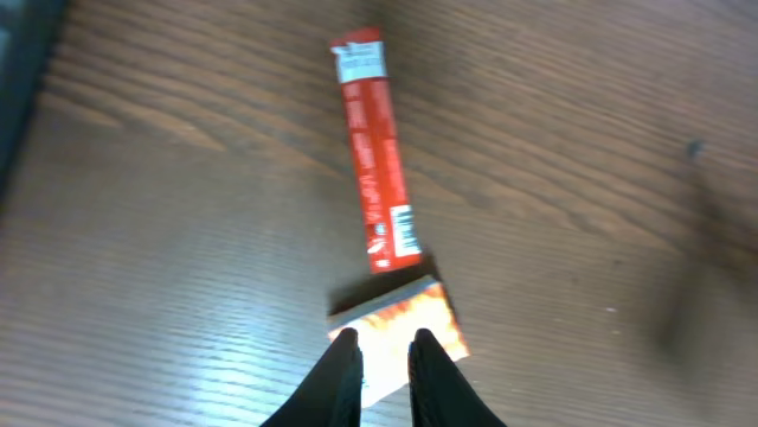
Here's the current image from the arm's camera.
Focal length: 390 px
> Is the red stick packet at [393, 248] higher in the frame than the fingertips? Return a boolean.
True
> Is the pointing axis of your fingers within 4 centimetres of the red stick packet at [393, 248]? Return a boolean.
False
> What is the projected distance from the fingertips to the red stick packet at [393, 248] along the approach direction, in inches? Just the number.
5.6
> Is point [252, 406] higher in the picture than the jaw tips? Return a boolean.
False
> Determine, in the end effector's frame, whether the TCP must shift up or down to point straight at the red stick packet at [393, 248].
down
